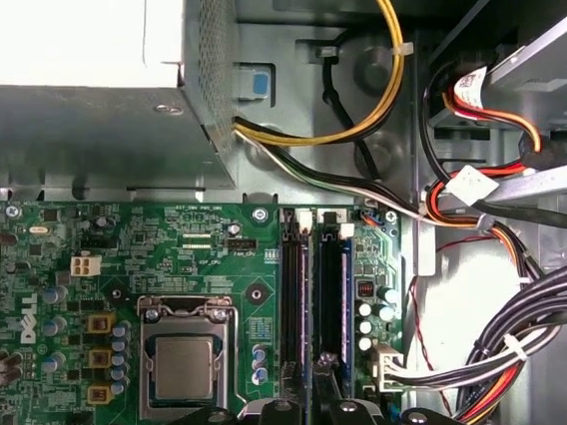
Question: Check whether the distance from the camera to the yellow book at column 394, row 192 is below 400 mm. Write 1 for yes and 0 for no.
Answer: Not found

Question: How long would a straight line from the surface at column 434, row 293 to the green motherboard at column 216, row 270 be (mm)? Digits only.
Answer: 128

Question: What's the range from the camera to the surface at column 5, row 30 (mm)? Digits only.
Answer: 76

